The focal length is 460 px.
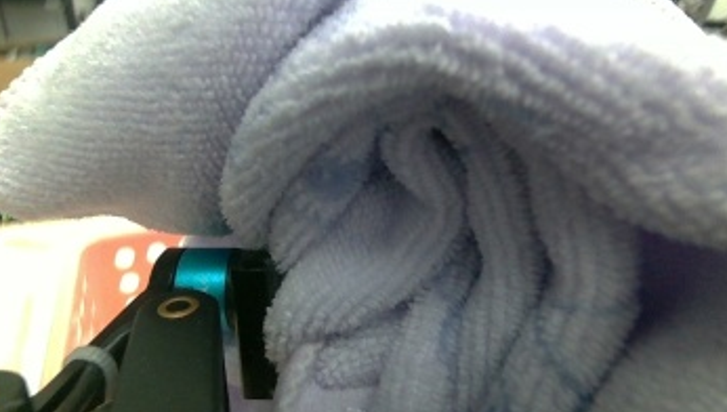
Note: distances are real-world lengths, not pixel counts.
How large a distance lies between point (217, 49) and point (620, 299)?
0.234ft

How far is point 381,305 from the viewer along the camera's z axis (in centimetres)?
7.8

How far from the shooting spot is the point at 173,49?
0.242ft

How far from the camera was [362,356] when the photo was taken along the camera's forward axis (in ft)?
0.254

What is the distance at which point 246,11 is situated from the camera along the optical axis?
0.234 feet

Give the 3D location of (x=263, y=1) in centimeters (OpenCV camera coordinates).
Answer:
(-1.6, -3.2, 7.1)

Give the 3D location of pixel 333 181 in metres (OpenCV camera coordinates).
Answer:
(-0.005, -0.004, 0.078)

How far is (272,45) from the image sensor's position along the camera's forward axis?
0.073m

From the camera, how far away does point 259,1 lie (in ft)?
0.232

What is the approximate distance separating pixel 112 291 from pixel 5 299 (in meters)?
0.098

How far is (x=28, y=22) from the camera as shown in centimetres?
262.8

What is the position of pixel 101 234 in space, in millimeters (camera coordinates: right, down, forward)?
(-132, 14, 225)

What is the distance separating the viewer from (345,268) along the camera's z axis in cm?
7.9

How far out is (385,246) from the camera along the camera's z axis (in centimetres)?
8.0

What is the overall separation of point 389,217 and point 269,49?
0.035 metres

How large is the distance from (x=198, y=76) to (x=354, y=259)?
1.58 inches
